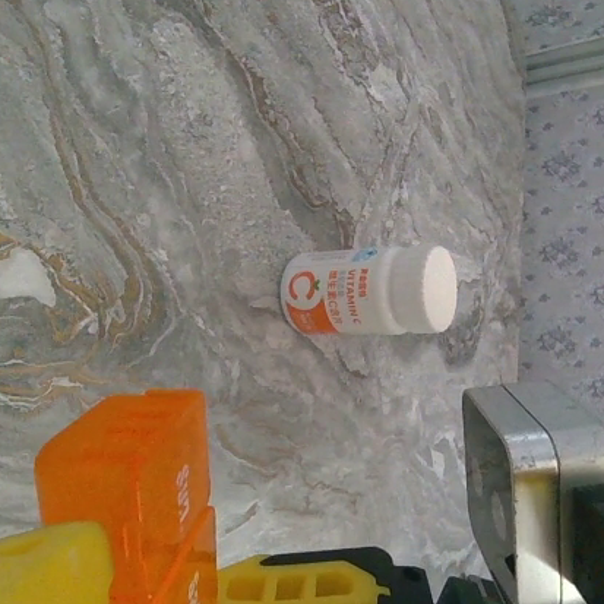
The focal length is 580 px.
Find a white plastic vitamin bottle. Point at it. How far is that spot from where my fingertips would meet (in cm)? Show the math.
Where the fingertips would meet: pixel (376, 554), depth ≈ 9.3 cm
White plastic vitamin bottle: pixel (372, 290), depth ≈ 26.8 cm
Forward = object depth - fingertip depth = 26.8 - 9.3 = 17.5 cm
Right of the fingertips ≈ 0.0 cm
Down from the fingertips ≈ -5.8 cm
Total distance = √(forward² + right² + down²) = √(17.5² + 0.0² + (-5.8)²) = 18.4 cm
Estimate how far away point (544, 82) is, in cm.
76.2
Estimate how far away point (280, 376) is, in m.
0.300
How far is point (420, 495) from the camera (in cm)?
45.2
